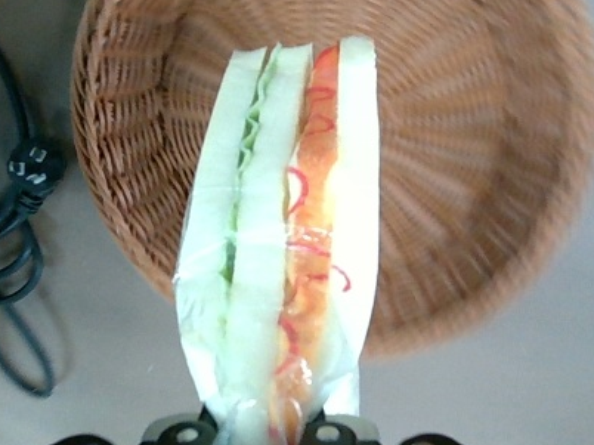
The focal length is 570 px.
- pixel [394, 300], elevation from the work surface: 1.3 in
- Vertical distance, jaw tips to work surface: 9.1 in
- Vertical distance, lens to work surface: 14.2 in
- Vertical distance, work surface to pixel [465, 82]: 0.6 in
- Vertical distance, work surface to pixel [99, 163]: 2.2 in
